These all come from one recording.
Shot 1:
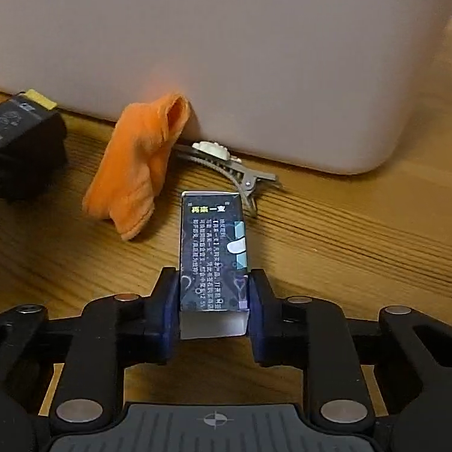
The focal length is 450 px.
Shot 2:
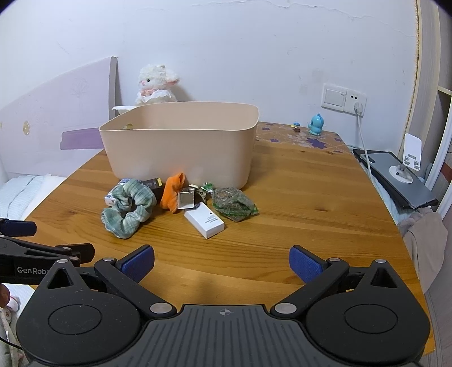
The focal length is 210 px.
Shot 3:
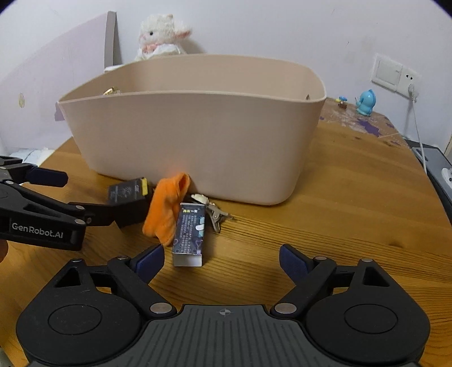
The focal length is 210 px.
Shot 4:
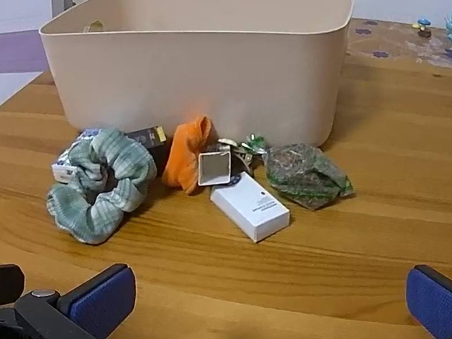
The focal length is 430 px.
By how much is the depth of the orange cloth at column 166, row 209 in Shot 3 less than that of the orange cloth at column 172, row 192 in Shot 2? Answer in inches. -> 6 inches
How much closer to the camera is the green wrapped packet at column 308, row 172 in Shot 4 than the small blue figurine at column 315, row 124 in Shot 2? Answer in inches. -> 12 inches
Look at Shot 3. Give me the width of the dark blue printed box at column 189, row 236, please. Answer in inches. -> 1 inch
